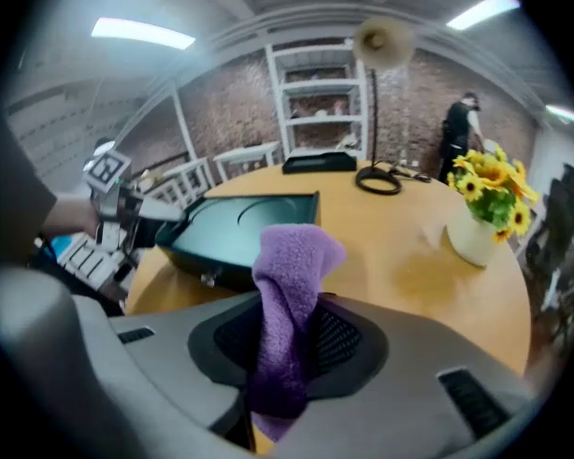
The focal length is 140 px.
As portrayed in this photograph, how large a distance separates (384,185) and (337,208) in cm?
21.8

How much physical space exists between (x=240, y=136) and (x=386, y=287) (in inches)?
113.59

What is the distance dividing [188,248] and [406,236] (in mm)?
346

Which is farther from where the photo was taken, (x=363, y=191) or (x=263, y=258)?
(x=363, y=191)

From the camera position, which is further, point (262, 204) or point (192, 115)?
point (192, 115)

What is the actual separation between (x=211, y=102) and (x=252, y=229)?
318.1cm

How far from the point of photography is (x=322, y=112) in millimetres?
1415

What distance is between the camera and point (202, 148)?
2.497 meters

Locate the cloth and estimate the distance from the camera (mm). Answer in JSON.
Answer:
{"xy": [290, 295], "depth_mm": 86}

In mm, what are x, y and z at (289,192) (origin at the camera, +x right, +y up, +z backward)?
(7, 111, -410)

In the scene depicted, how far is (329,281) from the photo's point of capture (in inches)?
7.00

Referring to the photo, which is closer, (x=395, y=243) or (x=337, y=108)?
(x=395, y=243)

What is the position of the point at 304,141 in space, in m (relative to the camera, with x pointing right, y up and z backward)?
(0.278, 1.428, -2.051)

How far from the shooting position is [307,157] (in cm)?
69.7

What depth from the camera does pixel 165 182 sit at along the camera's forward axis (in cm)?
117.4

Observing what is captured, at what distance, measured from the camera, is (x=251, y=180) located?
55.9 cm

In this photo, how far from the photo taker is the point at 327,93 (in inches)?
58.60

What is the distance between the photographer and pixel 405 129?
1482 millimetres
